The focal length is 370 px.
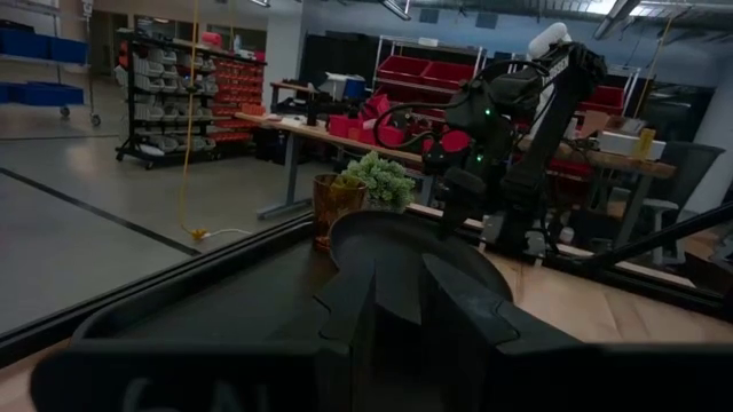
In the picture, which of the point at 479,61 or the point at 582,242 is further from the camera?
the point at 479,61

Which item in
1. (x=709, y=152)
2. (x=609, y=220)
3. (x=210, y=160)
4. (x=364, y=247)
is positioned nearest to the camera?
(x=364, y=247)

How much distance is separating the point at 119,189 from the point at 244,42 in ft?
10.561

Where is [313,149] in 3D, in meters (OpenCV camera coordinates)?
(-0.743, -0.795, 4.941)

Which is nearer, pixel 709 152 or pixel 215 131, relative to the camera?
pixel 709 152

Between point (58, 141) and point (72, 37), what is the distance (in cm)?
155.8

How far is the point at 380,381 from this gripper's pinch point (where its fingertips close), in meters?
0.286

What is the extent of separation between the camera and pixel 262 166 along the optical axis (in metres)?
4.840

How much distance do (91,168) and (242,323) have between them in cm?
417.8

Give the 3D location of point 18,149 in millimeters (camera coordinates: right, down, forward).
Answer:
(-3655, -623, 3831)

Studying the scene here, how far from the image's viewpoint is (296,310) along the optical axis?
44.2 cm

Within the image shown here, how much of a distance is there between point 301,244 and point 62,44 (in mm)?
6080

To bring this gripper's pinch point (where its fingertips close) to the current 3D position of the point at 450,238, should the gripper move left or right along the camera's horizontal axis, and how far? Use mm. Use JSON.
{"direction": "right", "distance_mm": 119}

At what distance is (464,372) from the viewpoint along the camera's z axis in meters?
0.073

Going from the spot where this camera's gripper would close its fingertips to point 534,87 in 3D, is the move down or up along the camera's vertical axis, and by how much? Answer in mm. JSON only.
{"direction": "up", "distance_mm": 204}

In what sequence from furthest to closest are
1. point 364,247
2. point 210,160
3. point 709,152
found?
point 210,160 > point 709,152 > point 364,247

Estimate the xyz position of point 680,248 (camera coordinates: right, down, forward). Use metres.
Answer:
(1.860, 0.238, 2.187)

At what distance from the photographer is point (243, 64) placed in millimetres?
5114

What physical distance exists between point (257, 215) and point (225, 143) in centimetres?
231.2

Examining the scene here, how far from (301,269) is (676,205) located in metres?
2.440

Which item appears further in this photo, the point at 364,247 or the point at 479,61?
the point at 479,61

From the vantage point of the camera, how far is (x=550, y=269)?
0.701 metres

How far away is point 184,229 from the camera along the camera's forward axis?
8.892 feet

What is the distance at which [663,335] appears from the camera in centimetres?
53.0

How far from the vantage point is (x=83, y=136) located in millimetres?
4672

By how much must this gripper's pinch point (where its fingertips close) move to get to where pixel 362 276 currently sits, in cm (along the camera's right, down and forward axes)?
(-1.2, -0.3, -2.2)

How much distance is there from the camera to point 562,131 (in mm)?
699
